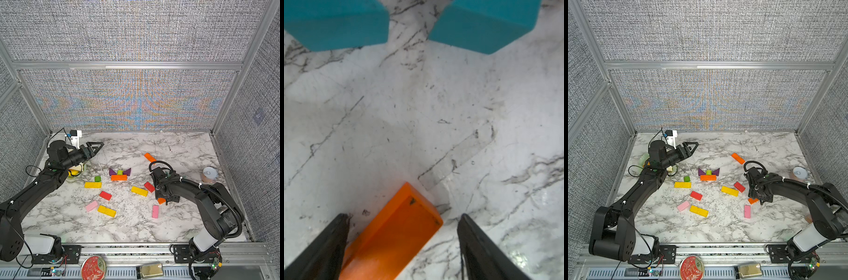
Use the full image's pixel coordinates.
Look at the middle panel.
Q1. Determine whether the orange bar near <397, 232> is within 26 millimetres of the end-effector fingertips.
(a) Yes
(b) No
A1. (a) Yes

